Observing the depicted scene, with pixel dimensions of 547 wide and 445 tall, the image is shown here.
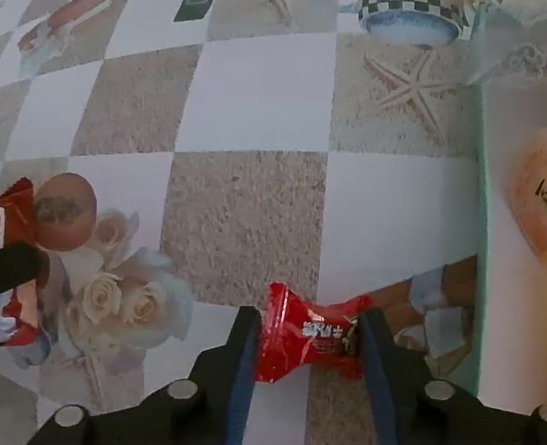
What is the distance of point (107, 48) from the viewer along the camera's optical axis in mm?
194

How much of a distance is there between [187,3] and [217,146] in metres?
0.099

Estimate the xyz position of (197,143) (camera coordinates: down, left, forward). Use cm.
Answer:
(-3.4, 3.3, 16.0)

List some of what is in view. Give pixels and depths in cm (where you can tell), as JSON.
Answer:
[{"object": "worktop", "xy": [250, 101], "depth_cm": 15.9}, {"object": "tray", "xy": [482, 213]}, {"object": "wrapped candy", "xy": [310, 333], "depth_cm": 11.1}]

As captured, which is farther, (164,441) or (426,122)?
(426,122)

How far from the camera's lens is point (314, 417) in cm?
12.2

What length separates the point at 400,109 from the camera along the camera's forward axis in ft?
0.465

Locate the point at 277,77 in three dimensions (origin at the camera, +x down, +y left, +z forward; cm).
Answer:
(-6.3, -0.1, 15.8)

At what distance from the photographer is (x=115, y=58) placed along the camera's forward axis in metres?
0.189

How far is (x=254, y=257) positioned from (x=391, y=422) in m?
0.082

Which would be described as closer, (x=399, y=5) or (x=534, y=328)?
(x=534, y=328)

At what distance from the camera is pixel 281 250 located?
140mm

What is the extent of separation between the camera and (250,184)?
149 millimetres

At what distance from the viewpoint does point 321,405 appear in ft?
0.403

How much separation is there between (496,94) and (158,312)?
0.525 feet

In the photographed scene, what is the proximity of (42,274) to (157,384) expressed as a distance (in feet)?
0.273

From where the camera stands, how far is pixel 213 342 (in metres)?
0.138

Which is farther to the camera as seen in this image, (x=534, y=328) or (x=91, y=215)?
(x=91, y=215)
